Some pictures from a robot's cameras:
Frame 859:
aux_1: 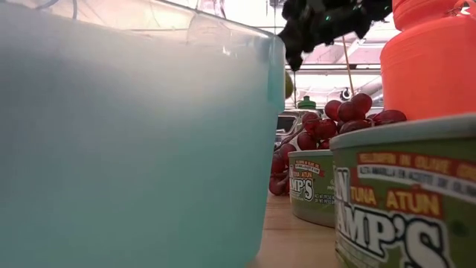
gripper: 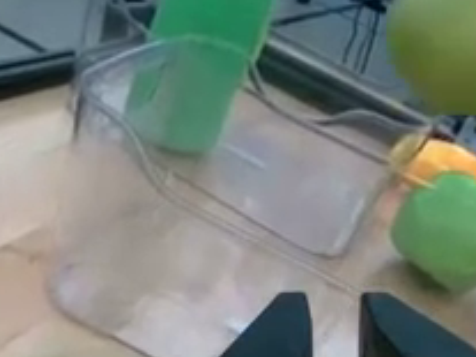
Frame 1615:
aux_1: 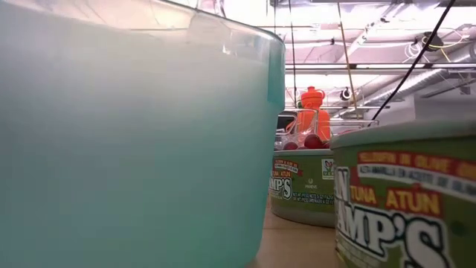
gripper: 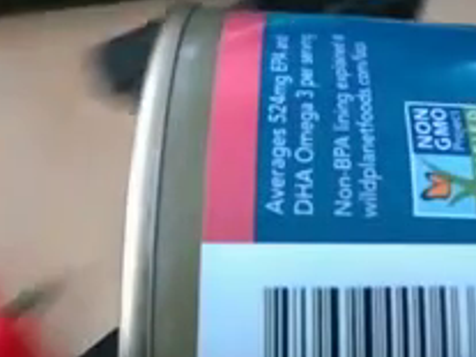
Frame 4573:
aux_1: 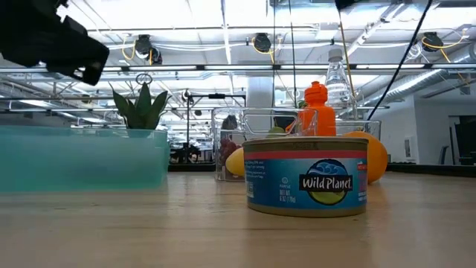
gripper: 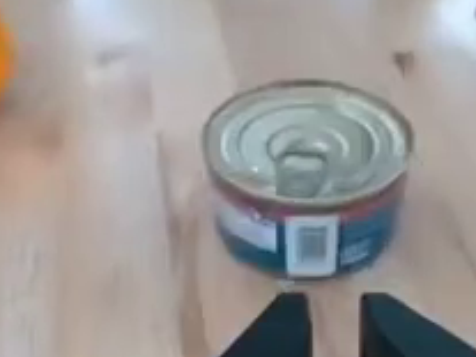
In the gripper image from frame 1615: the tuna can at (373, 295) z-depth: 2.7 in
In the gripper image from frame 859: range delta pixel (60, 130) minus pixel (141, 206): 8.4 in
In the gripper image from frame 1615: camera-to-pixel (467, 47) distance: 3.5 in
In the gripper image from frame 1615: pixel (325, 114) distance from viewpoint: 3.1 in
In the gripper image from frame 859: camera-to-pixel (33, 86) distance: 22.1 in
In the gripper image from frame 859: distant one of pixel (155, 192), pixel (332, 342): pixel (332, 342)
